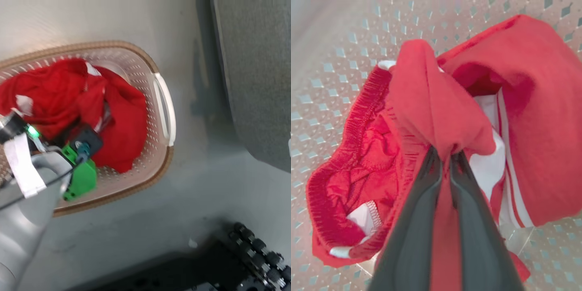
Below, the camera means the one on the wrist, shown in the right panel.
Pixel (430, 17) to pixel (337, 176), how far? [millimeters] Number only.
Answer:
156
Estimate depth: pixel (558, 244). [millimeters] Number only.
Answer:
169
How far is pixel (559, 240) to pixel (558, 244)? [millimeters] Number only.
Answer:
3
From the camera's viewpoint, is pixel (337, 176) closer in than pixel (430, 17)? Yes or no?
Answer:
no
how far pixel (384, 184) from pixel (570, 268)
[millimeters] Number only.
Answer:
168
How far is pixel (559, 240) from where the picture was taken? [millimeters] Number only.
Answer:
169
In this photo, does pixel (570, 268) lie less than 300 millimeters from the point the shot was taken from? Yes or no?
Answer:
yes
